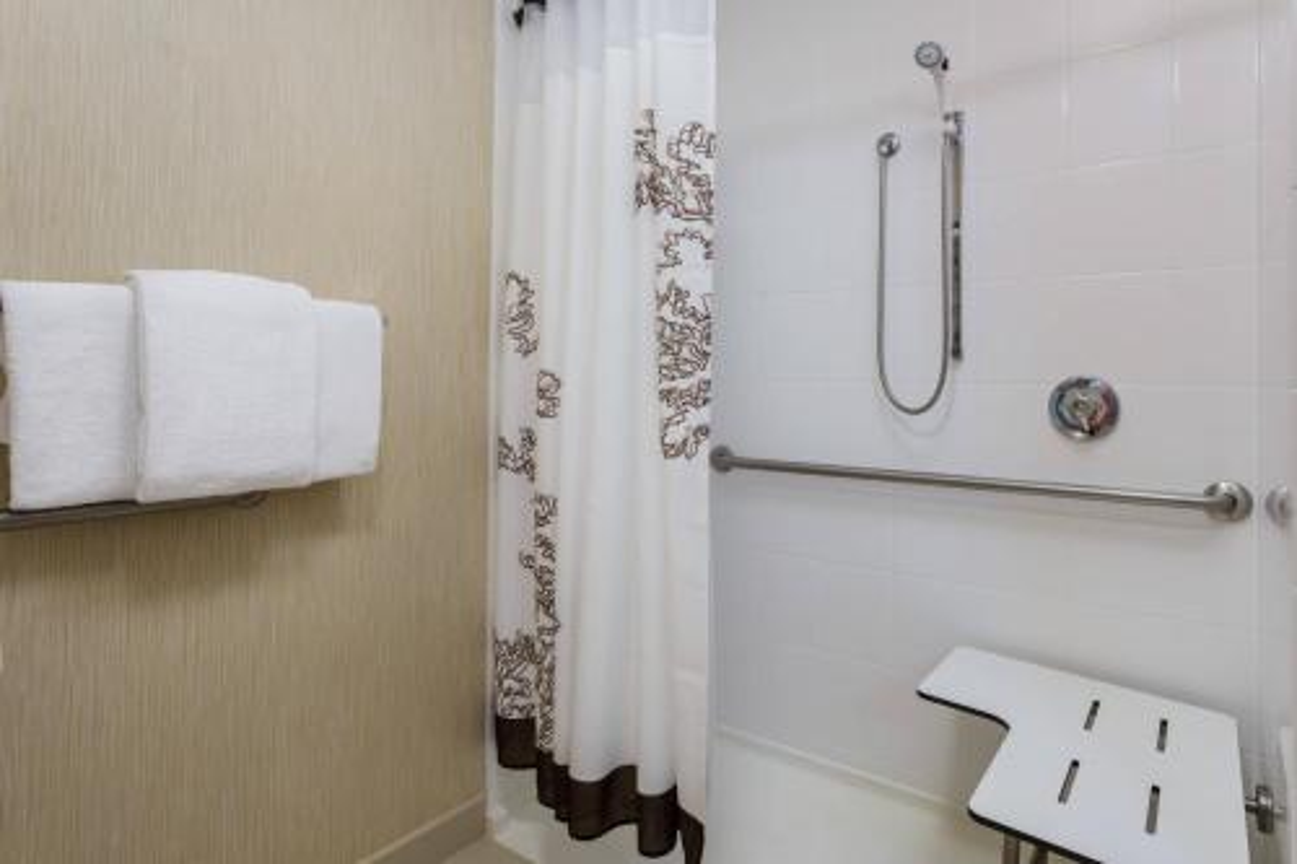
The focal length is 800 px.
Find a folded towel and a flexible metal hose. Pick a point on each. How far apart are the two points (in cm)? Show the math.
Folded towel: pixel (224, 385), depth ≈ 138.9 cm
Flexible metal hose: pixel (945, 278), depth ≈ 178.2 cm
Offset across the image ≈ 141.5 cm
Depth offset = 178.2 - 138.9 = 39.3 cm
Distance = √(offset across the image² + depth offset²) = √(141.5² + 39.3²) = 146.9 cm
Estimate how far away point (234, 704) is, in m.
1.591
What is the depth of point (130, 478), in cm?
134.2
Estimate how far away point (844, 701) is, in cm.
198.1
